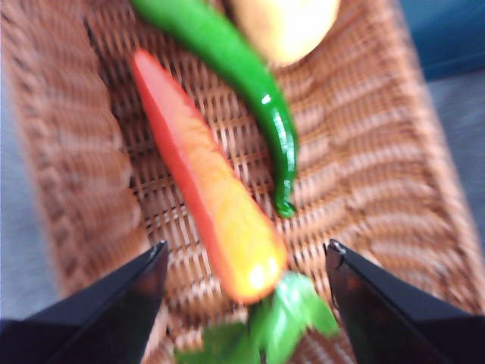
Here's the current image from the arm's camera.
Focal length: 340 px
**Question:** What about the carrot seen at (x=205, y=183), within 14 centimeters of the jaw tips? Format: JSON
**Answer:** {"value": true}

